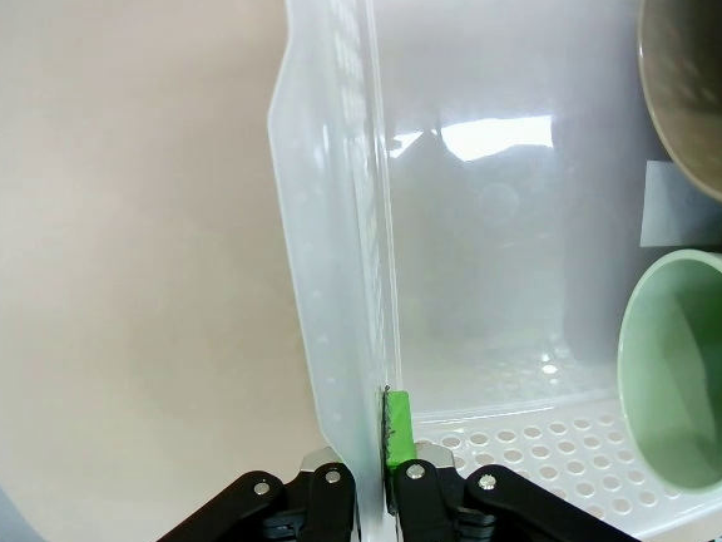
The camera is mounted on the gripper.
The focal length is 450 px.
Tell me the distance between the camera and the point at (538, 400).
212 mm

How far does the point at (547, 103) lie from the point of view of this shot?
167 mm

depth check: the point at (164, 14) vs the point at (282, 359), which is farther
the point at (282, 359)

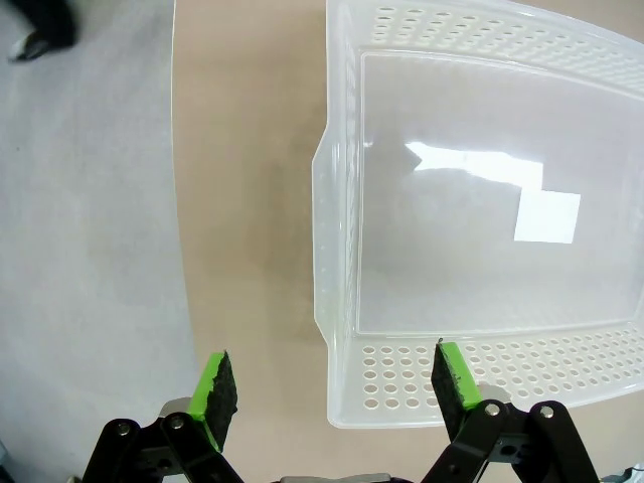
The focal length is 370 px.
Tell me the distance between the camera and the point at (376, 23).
143 mm

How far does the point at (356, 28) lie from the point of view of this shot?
149 mm

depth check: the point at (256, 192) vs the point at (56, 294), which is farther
the point at (56, 294)

